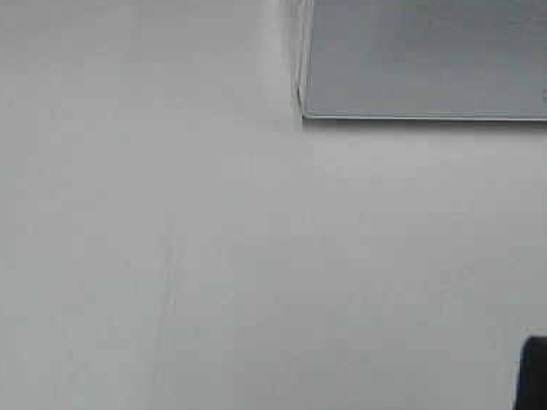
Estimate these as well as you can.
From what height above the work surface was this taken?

~0.361 m.

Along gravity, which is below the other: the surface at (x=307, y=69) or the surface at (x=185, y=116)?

The surface at (x=185, y=116).

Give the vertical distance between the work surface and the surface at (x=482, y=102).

~0.029 m.

